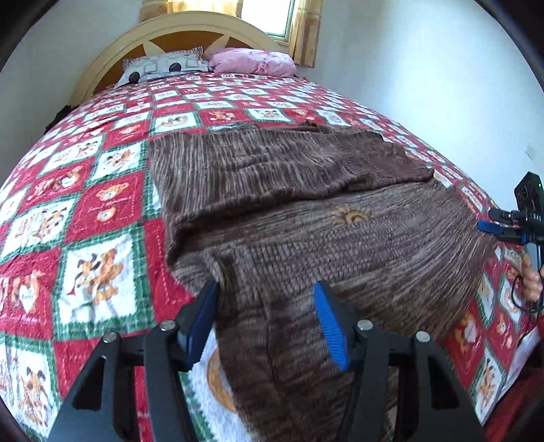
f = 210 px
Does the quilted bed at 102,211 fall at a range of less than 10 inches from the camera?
yes
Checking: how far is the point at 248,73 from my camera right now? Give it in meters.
1.025
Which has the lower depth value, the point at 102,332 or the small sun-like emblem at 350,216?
point at 102,332
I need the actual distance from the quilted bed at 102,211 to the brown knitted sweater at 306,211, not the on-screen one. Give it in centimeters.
20.1
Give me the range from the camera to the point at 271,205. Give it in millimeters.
182
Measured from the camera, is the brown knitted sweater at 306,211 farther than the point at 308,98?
no
